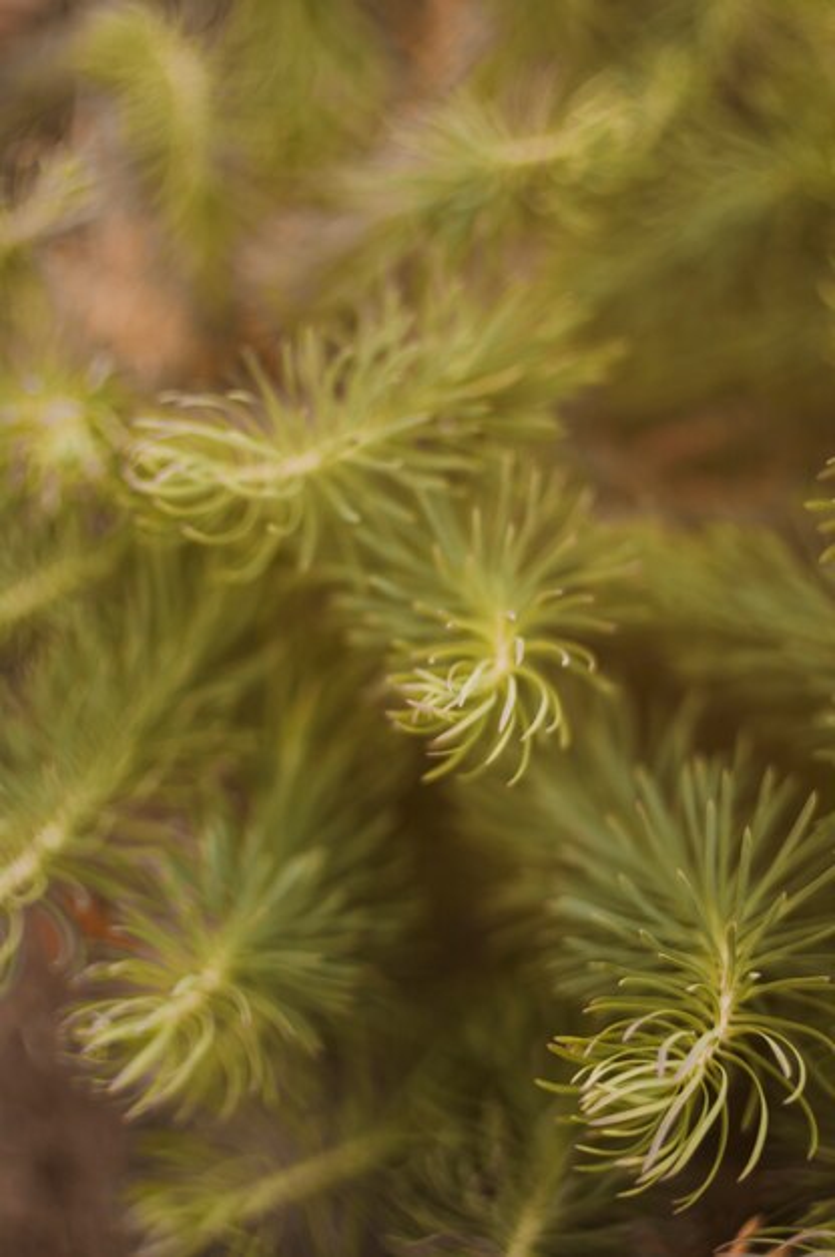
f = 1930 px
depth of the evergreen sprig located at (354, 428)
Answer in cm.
31.8
